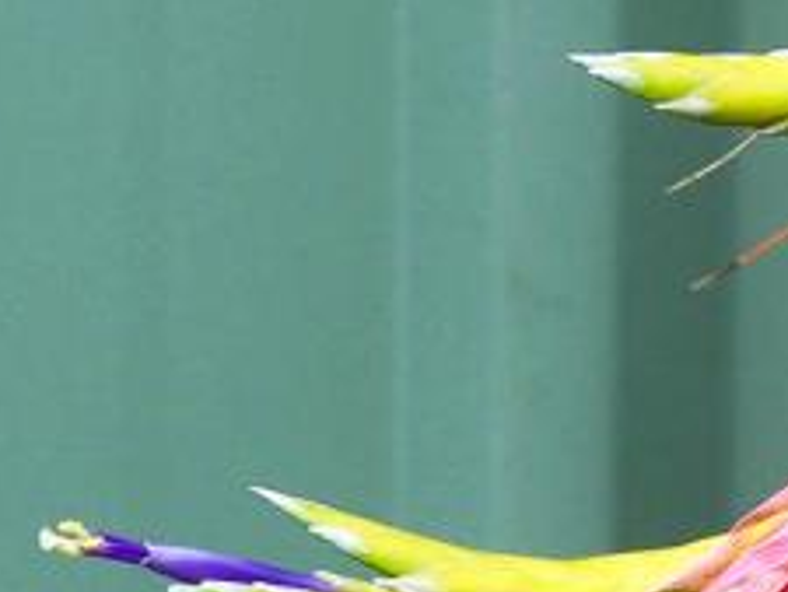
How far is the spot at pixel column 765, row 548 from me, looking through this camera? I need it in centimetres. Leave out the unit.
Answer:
54.9
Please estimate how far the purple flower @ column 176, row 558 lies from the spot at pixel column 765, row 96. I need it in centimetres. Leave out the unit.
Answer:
10.3
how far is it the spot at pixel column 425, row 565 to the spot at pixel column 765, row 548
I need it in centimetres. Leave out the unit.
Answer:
4.7
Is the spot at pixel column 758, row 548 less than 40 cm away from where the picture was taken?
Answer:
Nope.
